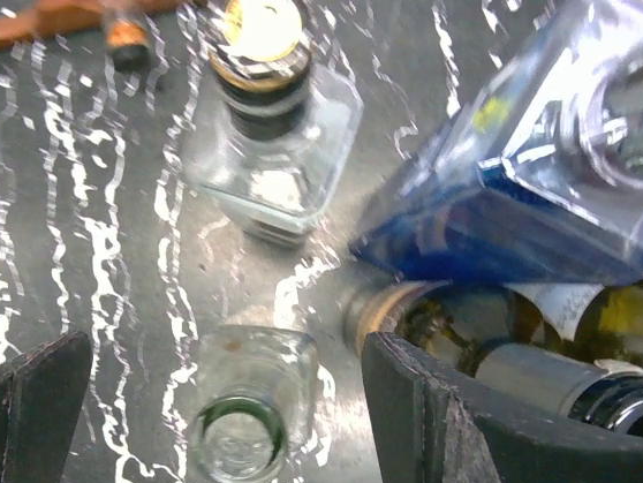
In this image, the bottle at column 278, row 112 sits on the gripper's right.
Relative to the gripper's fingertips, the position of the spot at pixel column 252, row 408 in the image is lower.
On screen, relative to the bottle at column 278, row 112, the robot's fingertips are lower.
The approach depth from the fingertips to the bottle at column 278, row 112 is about 5 centimetres.
